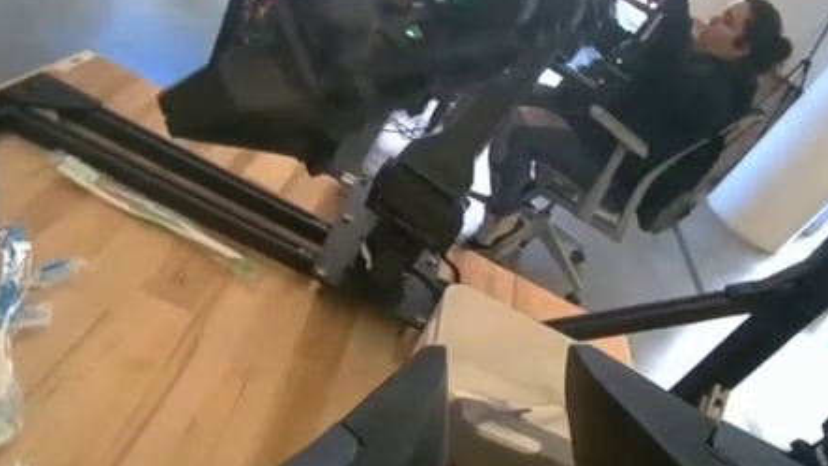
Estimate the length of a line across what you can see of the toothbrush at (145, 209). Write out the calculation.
Actual size ~ 19.3 cm
Edges: (60, 163), (253, 269)
Size in pixels = sqrt((253 - 60)**2 + (269 - 163)**2) = 220 px
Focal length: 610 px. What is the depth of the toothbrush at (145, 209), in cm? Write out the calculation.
Depth = focal length * actual size / size in pixels = 610 * 19.3 / 220 = 53.5 cm
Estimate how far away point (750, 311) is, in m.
0.60
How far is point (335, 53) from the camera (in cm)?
29.4
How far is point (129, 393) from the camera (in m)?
0.42
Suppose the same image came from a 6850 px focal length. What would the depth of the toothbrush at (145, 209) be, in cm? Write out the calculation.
Depth = focal length * actual size / size in pixels = 6850 * 19.3 / 220 = 600.9 cm
